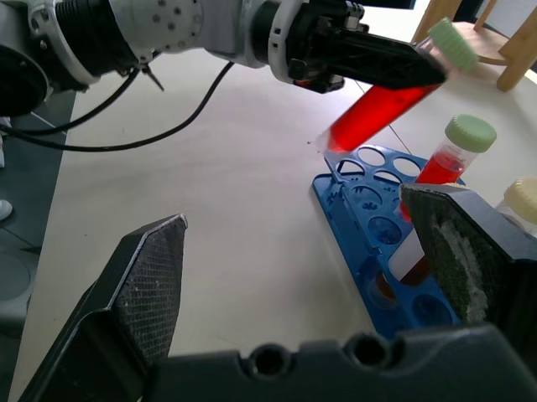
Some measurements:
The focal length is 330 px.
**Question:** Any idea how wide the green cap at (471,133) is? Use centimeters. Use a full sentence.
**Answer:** The width of the green cap at (471,133) is 2.9 centimeters.

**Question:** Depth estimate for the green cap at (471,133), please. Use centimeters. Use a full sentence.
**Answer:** The distance from the camera to the green cap at (471,133) is 21.6 centimeters.

